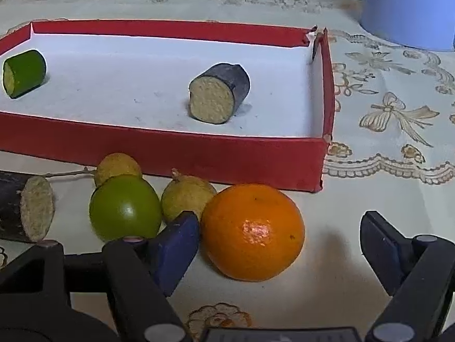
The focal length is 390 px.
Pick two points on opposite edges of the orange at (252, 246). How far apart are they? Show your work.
Real size ≈ 4.1 cm
Edges: (252, 184), (252, 282)
Apparent size = 282 - 184 = 98 px
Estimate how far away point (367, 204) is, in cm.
21.1
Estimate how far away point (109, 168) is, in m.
0.187
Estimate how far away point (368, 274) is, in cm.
16.6
